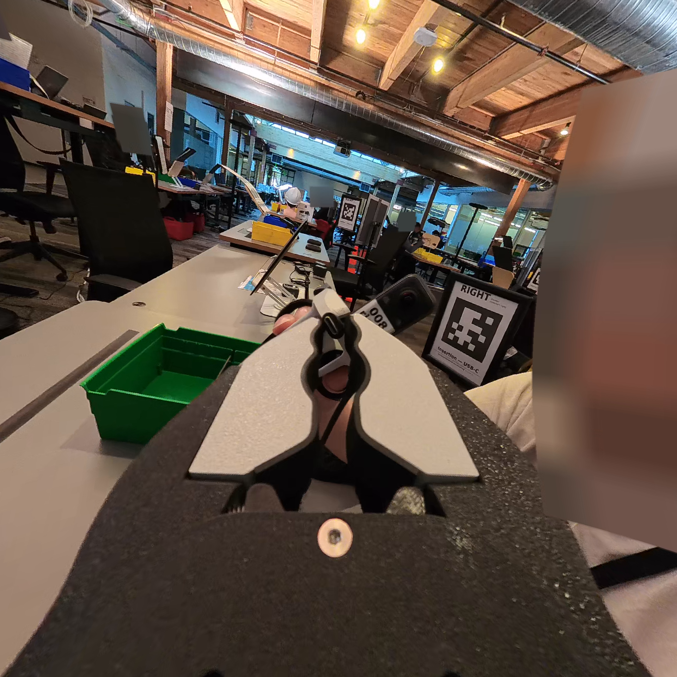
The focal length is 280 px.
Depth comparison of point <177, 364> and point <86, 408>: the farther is point <177, 364>.
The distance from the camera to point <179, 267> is 125.4 cm.
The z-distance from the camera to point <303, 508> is 40.3 cm.
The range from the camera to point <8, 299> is 184.9 cm.
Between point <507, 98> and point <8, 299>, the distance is 680.3 cm.
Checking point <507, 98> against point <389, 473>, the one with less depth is point <389, 473>.
